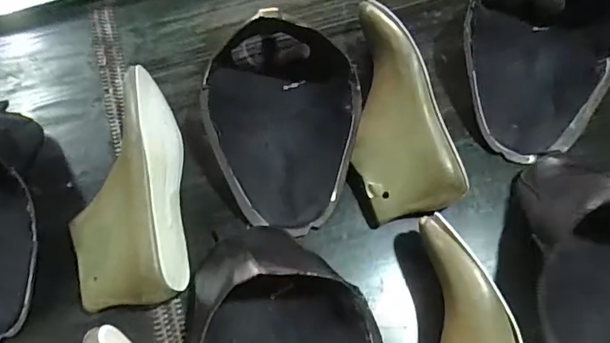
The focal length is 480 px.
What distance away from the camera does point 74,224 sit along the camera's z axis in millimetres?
575

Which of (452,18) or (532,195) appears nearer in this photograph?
(532,195)

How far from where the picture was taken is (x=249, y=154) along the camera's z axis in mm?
616

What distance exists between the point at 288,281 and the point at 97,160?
0.298 meters

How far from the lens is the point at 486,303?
484 mm

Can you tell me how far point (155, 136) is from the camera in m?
0.550

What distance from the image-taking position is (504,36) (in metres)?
0.677

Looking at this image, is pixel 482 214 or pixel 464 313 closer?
pixel 464 313

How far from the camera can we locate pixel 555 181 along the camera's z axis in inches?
22.50

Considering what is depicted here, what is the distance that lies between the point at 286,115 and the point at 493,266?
1.047ft

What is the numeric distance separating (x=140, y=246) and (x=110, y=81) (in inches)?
11.00

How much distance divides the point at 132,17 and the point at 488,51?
1.724 feet

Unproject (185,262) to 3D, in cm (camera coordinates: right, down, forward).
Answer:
(-13.9, 10.6, 56.0)

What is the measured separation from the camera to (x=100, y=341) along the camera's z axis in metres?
0.465

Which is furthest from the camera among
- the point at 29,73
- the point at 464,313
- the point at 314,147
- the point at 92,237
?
the point at 29,73

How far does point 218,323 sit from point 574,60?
1.799 ft

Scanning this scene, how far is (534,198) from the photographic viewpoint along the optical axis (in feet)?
1.860

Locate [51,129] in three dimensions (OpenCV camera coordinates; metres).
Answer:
(-0.346, -0.057, 0.654)

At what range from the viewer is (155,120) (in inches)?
22.22

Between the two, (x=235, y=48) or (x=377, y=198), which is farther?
(x=235, y=48)

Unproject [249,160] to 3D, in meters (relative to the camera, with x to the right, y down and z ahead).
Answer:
(-0.070, -0.014, 0.612)

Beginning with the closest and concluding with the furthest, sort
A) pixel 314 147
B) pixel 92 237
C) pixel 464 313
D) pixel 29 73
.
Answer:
pixel 464 313, pixel 92 237, pixel 314 147, pixel 29 73

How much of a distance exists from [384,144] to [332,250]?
14.4cm
